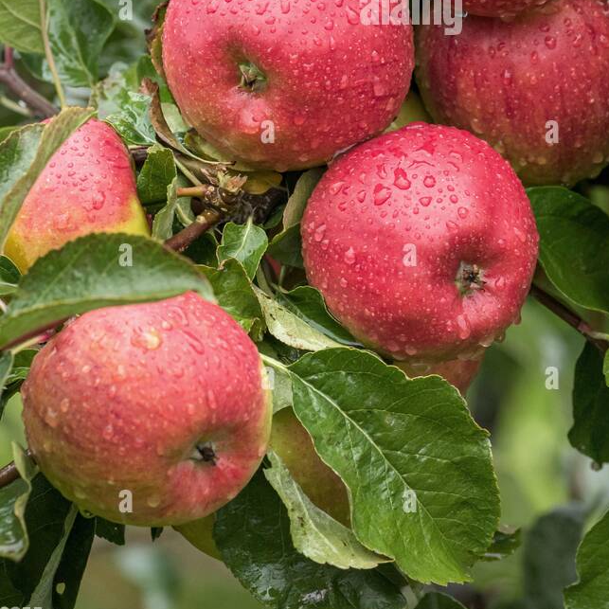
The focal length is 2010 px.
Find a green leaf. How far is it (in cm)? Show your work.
Position in the image: (402, 459)
Endpoints: (320, 351), (475, 560)
Span in pixels = sqrt((475 - 320)^2 + (560 - 351)^2) = 260 px
Actual span: about 7.7 cm
Distance from the camera = focal length * actual span / span in pixels = 2010 * 7.7 / 260 = 59.5 cm
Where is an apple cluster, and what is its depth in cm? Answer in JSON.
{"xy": [348, 93], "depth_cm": 61.6}
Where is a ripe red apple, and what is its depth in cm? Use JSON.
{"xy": [283, 44], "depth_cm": 60.7}
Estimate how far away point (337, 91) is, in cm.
61.4
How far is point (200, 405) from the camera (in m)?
0.556
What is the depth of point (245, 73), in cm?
61.6
